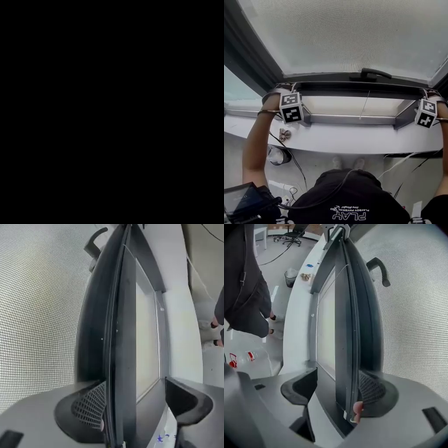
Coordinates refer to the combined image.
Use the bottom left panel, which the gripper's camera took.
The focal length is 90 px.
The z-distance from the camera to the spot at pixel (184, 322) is 572 mm.
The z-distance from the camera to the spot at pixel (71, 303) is 173 mm.
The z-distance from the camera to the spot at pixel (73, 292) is 176 mm.
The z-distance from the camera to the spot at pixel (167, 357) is 567 mm.
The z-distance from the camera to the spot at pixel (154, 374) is 497 mm.
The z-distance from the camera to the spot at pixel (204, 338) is 616 mm.
